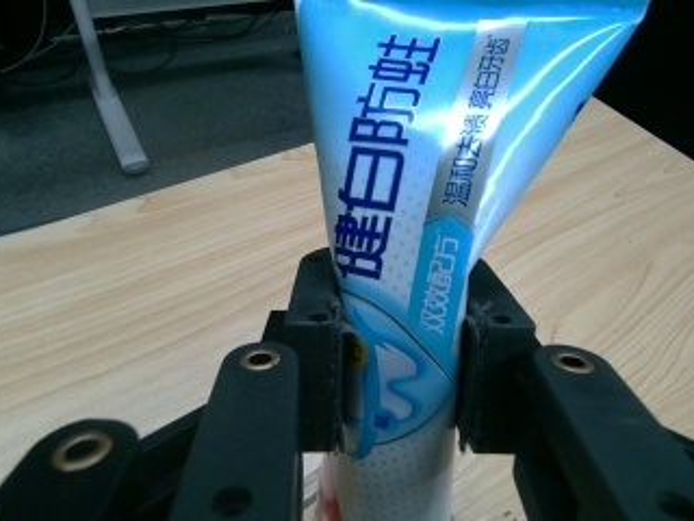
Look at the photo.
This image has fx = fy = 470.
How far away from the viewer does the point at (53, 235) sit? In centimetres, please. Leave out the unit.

30.7

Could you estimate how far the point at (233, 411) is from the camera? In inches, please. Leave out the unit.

2.4

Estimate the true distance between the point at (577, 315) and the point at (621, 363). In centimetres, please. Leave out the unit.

3.8

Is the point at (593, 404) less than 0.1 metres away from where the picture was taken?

yep

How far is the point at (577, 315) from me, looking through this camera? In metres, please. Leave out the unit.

0.315

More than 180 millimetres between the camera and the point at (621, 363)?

yep

